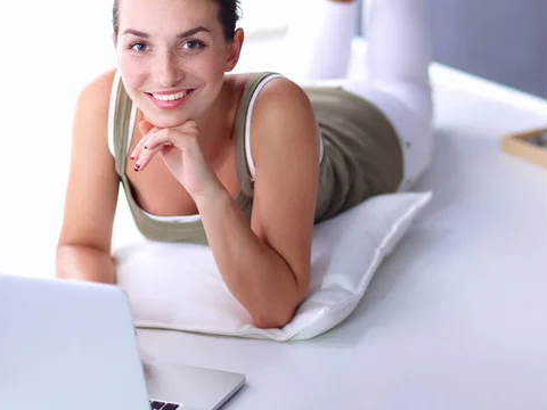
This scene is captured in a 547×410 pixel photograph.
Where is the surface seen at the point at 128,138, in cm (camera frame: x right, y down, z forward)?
(-29, -13, 206)

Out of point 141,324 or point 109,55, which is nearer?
point 141,324

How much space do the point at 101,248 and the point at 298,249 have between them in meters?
0.44

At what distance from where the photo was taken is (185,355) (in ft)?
6.57

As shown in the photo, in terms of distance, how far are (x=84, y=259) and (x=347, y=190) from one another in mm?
674

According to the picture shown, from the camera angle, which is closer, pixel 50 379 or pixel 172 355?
pixel 50 379

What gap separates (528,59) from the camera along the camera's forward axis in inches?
144

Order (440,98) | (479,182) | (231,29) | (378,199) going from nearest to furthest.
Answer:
(231,29)
(378,199)
(479,182)
(440,98)

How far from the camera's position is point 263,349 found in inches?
79.8

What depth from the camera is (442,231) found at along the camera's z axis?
104 inches

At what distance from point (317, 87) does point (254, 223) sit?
35.4 inches

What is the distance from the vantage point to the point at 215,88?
187cm

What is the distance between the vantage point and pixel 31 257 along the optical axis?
2.55 metres

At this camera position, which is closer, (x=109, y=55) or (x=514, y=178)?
(x=514, y=178)

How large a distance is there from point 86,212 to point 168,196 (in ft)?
0.58

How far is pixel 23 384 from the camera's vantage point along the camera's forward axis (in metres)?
1.25

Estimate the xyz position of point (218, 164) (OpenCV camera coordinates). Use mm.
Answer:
(-112, -82, 2075)

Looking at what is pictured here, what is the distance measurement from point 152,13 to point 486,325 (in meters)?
0.93

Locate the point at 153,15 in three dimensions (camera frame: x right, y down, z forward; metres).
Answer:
(-0.21, -0.33, 1.79)

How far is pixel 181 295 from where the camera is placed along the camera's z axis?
83.5 inches

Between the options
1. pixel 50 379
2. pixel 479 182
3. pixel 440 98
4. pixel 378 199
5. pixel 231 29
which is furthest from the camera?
pixel 440 98

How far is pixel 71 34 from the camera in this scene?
177 inches

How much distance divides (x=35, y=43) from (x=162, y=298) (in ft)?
8.51
